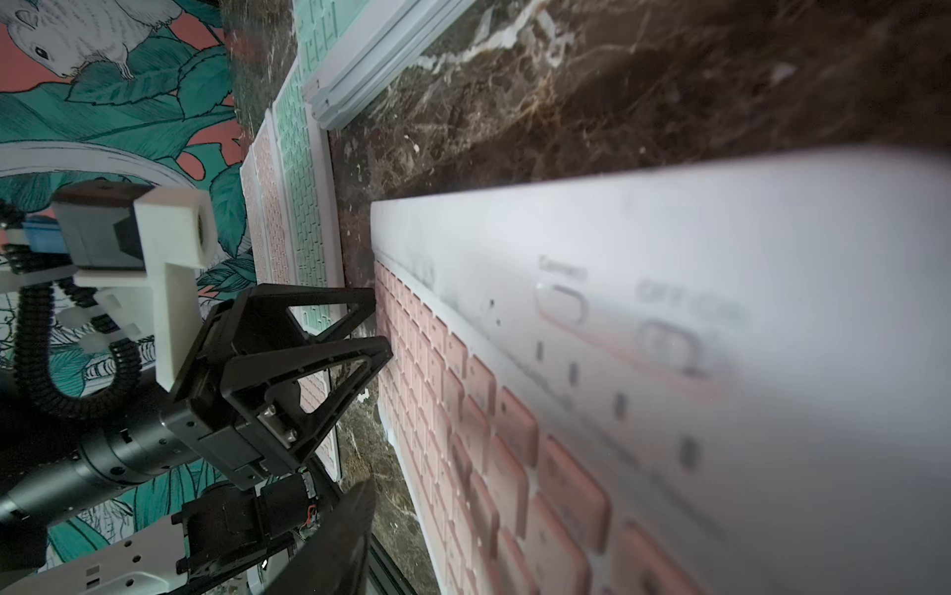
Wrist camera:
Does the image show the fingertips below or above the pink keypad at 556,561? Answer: above
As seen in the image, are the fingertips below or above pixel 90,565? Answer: above
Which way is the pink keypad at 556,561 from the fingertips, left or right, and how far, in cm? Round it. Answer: right by 2
